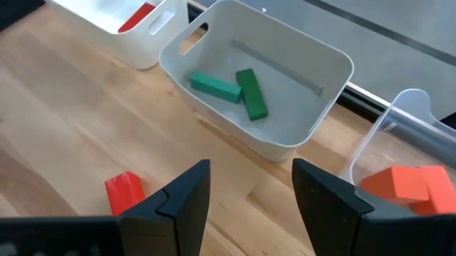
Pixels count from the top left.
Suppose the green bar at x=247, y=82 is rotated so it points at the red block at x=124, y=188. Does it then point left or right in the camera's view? Left
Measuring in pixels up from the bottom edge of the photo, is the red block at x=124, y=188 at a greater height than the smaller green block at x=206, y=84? No
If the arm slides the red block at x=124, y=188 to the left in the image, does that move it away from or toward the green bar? Away from
